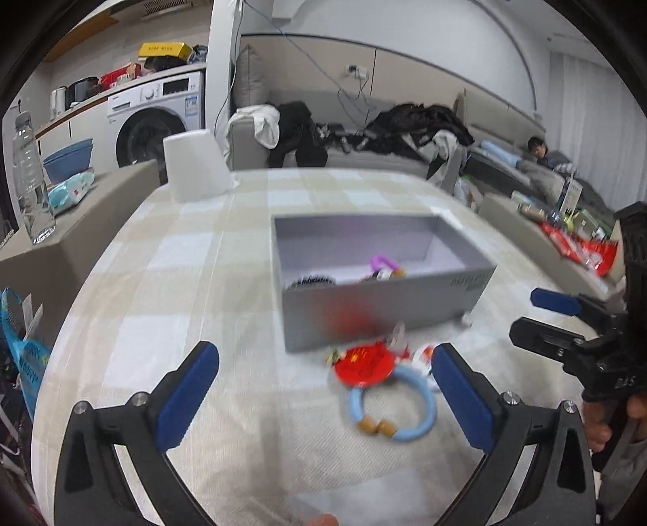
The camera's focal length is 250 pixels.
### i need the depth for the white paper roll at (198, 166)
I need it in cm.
35.9 cm

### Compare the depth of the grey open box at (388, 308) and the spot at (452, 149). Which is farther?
The spot at (452, 149)

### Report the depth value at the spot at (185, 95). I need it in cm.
87.2 cm

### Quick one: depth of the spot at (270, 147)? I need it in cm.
101.9 cm

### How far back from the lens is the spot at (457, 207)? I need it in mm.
471 mm

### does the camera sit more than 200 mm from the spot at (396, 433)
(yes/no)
No

